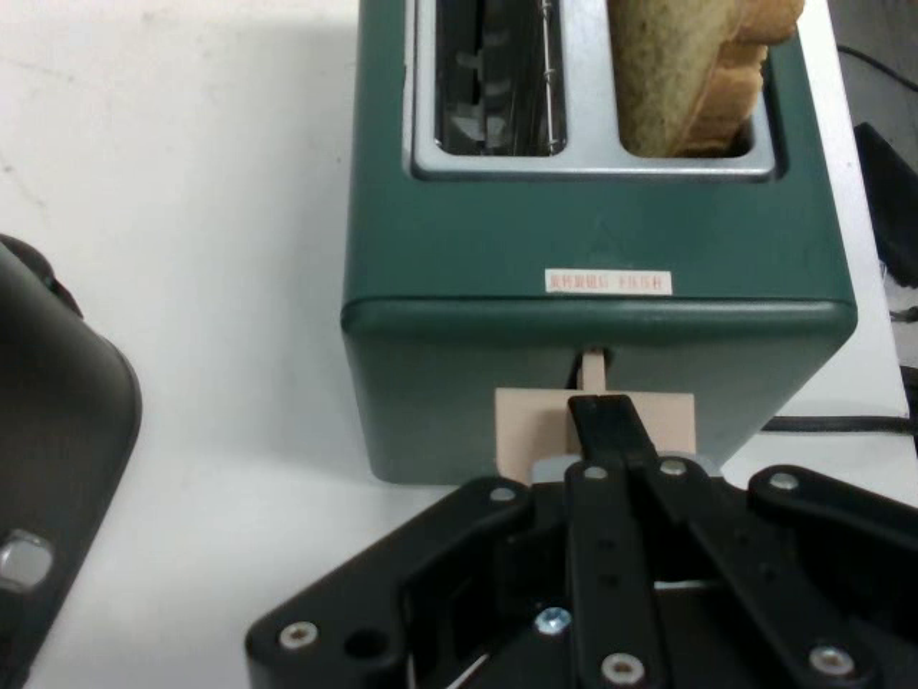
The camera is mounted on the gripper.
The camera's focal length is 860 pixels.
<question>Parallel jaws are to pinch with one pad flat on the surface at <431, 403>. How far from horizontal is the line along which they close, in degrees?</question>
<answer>2</answer>
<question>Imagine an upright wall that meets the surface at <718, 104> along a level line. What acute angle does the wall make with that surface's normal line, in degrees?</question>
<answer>80</answer>
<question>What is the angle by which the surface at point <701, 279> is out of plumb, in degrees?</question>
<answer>89</answer>
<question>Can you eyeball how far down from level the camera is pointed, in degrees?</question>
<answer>65</answer>
